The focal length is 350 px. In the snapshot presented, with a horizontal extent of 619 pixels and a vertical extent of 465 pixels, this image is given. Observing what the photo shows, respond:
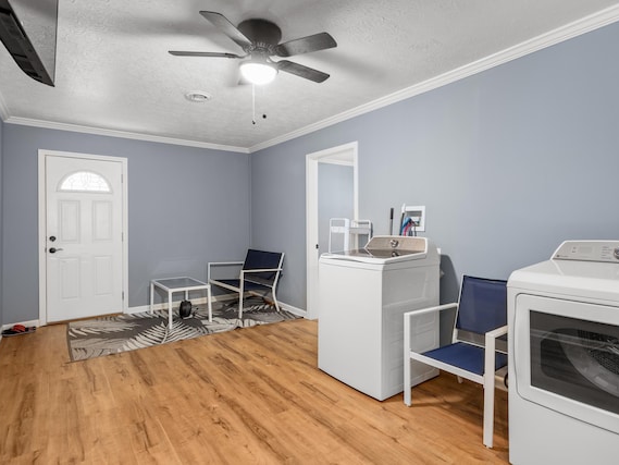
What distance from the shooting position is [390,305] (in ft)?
8.02

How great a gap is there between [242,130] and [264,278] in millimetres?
2036

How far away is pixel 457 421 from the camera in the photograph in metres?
2.18

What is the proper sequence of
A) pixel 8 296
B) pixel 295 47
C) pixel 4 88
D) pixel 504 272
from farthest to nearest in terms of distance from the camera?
pixel 8 296, pixel 4 88, pixel 504 272, pixel 295 47

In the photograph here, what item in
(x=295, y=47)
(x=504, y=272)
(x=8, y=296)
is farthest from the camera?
(x=8, y=296)

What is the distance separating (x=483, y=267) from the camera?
267 centimetres

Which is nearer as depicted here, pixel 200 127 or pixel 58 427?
pixel 58 427

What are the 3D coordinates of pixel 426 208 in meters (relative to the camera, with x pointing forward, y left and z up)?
(3.06, -1.03, 0.21)

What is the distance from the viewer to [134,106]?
3.68 m

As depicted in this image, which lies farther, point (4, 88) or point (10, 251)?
point (10, 251)

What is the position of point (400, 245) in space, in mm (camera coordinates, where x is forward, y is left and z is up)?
(2900, -757, -108)

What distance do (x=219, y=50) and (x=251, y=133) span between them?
2286 millimetres

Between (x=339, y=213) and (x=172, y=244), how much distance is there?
2.63 m

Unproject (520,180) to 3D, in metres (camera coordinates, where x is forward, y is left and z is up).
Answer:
(2.44, -1.48, 0.37)

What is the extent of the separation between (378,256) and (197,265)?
11.8 ft

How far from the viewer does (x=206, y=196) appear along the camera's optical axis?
18.0 ft

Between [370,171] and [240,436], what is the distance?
257cm

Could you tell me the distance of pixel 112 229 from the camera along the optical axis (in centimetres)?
477

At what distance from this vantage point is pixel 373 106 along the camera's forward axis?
353 centimetres

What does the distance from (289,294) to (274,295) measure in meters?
0.22

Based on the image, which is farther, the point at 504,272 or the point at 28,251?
the point at 28,251

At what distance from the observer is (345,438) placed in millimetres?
2045

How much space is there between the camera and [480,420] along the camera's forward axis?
218cm
